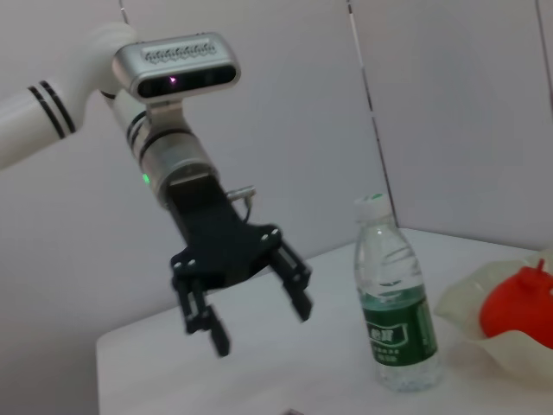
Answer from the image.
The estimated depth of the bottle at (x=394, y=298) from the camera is 17.9 inches.
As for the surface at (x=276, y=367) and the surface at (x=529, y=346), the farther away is the surface at (x=276, y=367).
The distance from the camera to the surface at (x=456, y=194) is 34.1 inches.
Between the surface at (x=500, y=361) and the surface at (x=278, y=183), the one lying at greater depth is the surface at (x=278, y=183).
